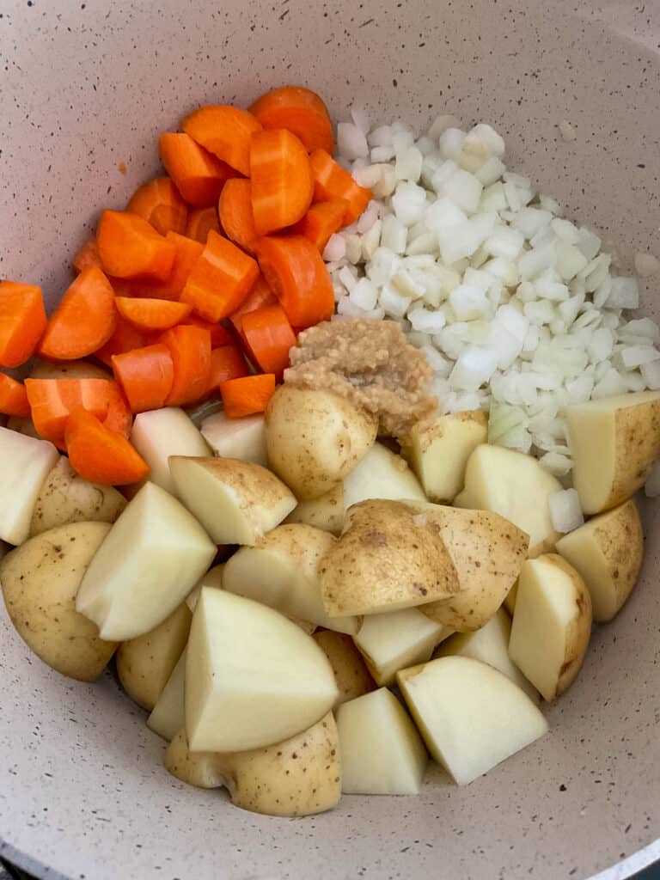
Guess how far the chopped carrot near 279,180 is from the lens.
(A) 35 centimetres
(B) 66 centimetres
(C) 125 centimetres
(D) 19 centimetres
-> (A)
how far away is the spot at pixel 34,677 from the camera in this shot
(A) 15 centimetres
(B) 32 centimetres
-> (B)
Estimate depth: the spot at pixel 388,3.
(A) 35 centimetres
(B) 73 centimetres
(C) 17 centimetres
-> (A)
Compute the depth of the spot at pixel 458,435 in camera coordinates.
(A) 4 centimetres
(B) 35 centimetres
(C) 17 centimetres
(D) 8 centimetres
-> (B)
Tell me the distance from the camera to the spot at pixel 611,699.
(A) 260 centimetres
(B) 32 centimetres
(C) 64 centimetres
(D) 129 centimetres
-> (B)
